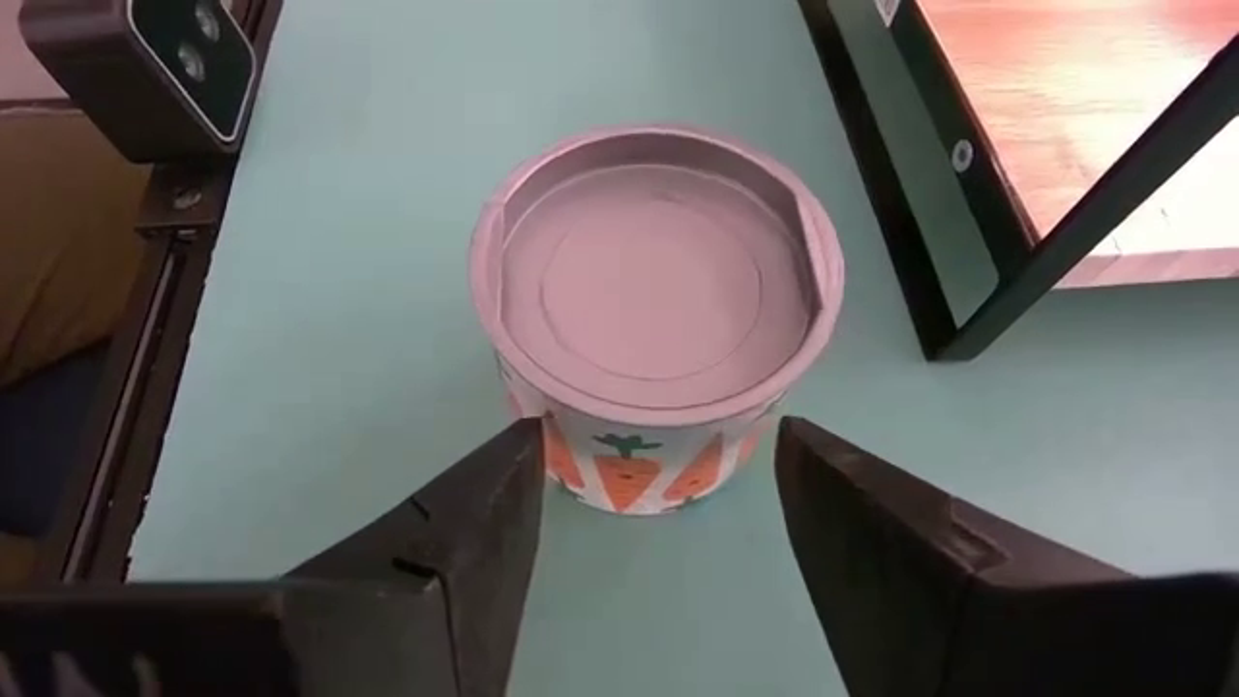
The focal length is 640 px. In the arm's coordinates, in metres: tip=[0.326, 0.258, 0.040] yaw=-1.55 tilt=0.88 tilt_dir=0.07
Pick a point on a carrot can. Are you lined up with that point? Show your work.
Carrot can: pixel (655, 260)
Going straight down, the gripper lands at: (676, 455)
Gap right in the image ≈ -0.002 m
Gap up in the image ≈ 0.034 m
Image right, in the arm's axes = (cos(yaw), sin(yaw)) = (cos(-1.55), sin(-1.55)) = (0.021, -1.000)
Image up, in the arm's axes = (-sin(yaw), cos(yaw)) = (1.000, 0.021)
Move = gap right × image right + gap up × image up = -0.002 × (0.021, -1.000) + 0.034 × (1.000, 0.021) = (0.034, 0.003) m
New position = tip + move = (0.326, 0.258) + (0.034, 0.003) = (0.360, 0.261) m
Distance to move = √(0.034² + 0.003²) = 0.034 m
Lined up (within 0.02 m)? 0.034 ≥ 0.02, so no
